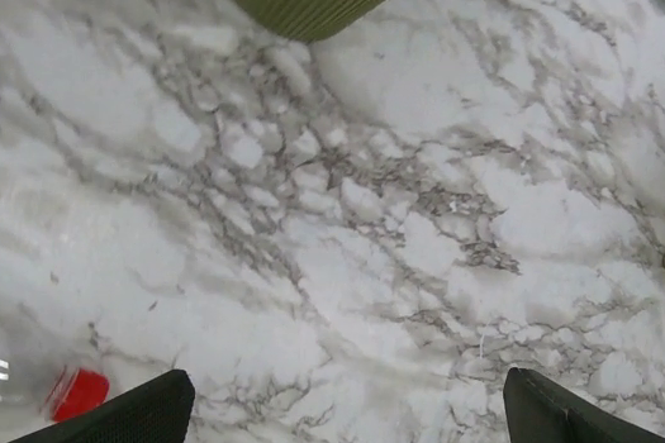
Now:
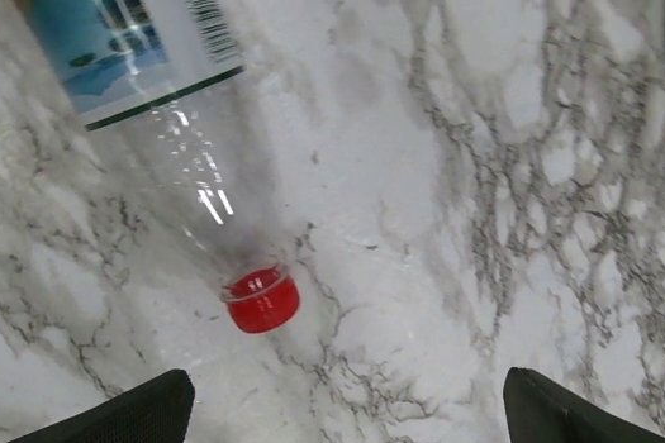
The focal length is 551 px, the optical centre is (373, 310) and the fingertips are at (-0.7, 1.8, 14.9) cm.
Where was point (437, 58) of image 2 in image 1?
[87, 150]
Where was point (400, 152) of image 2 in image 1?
[116, 229]
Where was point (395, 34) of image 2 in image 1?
[41, 157]
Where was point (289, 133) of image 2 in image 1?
[19, 275]
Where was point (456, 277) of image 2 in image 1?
[237, 281]
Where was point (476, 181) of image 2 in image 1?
[192, 207]
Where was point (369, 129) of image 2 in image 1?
[77, 231]
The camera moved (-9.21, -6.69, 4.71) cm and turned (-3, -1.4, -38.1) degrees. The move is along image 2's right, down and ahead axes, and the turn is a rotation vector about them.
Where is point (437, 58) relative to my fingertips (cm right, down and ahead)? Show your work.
Match in image 1: (87, 150)
Lens distortion: small
Corrected for the turn = (87, 150) rotated by (3, 1.4, 38.1) degrees = (267, -20)
Parallax in x = 267 − 437 = -170 px
Pixels from centre = 267 − 373 = -106 px
Depth = (focal length × move right − pixels from centre × move ahead) ÷ parallax = (551 × (-9.21) − (-106) × 4.71) ÷ (-170) = (-5074.71 − (-499.26)) ÷ (-170) = -4575.45 ÷ (-170) = 26.9 cm
Right of the camera = (x − centre x) × depth ÷ focal length = (437 − 373) × 26.9 ÷ 551 = 3.1 cm
Down from the camera = (y − centre y) × depth ÷ focal length = (58 − 310) × 26.9 ÷ 551 = -12.3 cm
From the fingertips = (right, down, depth) − fingertips = (3.1, -12.3, 26.9) − (-0.7, 1.8, 14.9) = (3.8, -14.1, 12.0) cm
If I closed now, would that point be between the fingertips? no
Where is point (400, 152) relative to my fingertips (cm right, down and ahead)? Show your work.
Match in image 1: (116, 229)
Lens distortion: small
Corrected for the turn = (116, 229) rotated by (3, 1.4, 38.1) degrees = (242, 64)
Parallax in x = 242 − 400 = -158 px
Pixels from centre = 242 − 373 = -131 px
Depth = (focal length × move right − pixels from centre × move ahead) ÷ parallax = (551 × (-9.21) − (-131) × 4.71) ÷ (-158) = (-5074.71 − (-617.01)) ÷ (-158) = -4457.7 ÷ (-158) = 28.2 cm
Right of the camera = (x − centre x) × depth ÷ focal length = (400 − 373) × 28.2 ÷ 551 = 1.4 cm
Down from the camera = (y − centre y) × depth ÷ focal length = (152 − 310) × 28.2 ÷ 551 = -8.1 cm
From the fingertips = (right, down, depth) − fingertips = (1.4, -8.1, 28.2) − (-0.7, 1.8, 14.9) = (2.1, -9.9, 13.3) cm
If I closed now, would that point be between the fingertips? no
